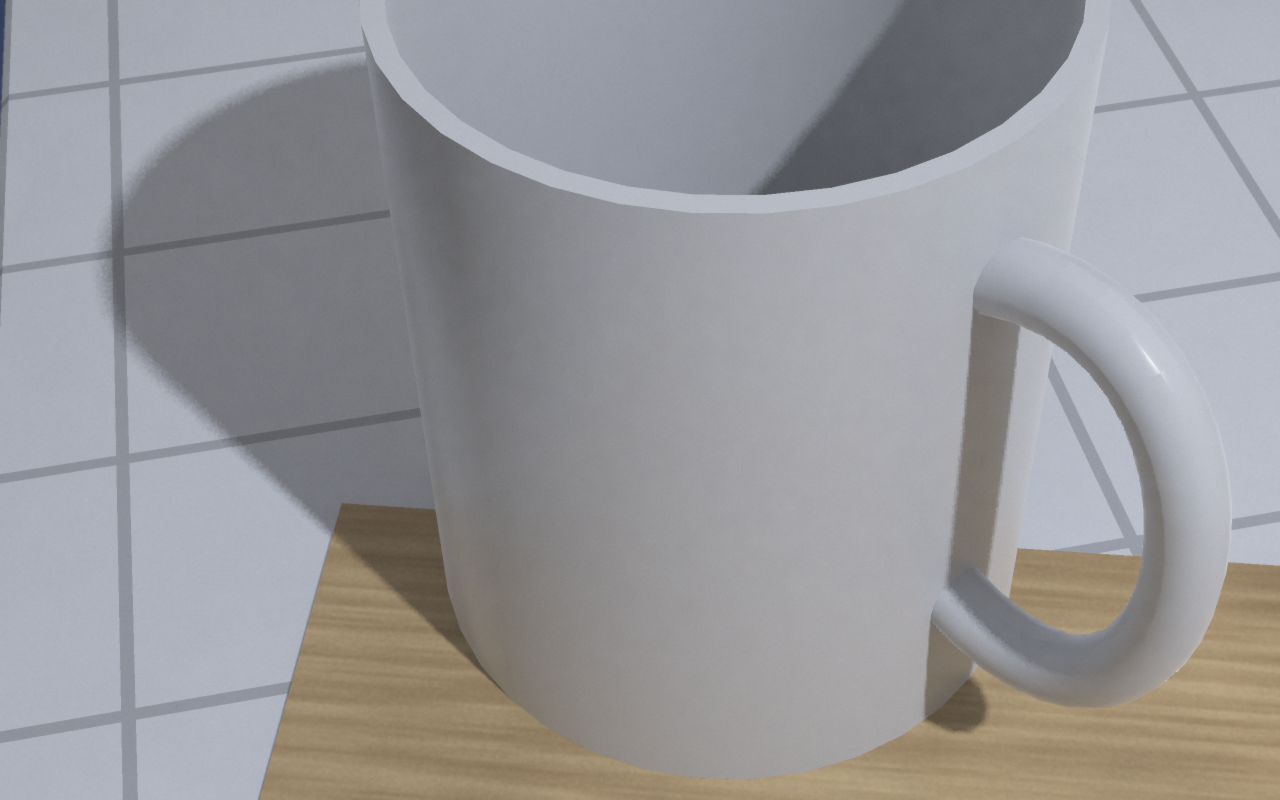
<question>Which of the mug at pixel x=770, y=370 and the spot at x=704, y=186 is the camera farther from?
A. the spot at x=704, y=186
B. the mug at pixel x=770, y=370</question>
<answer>A. the spot at x=704, y=186</answer>
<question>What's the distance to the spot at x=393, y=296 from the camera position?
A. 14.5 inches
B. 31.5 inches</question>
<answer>A. 14.5 inches</answer>
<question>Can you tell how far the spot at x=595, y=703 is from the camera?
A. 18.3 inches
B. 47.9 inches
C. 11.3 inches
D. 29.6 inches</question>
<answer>C. 11.3 inches</answer>
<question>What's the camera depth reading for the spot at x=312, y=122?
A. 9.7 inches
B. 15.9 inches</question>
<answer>B. 15.9 inches</answer>
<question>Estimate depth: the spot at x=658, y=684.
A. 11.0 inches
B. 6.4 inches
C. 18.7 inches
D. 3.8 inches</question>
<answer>A. 11.0 inches</answer>
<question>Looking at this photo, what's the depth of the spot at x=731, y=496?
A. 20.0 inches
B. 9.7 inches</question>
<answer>B. 9.7 inches</answer>
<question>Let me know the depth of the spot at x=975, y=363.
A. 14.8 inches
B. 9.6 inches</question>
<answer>B. 9.6 inches</answer>
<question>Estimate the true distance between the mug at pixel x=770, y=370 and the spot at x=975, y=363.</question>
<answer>1.2 inches</answer>
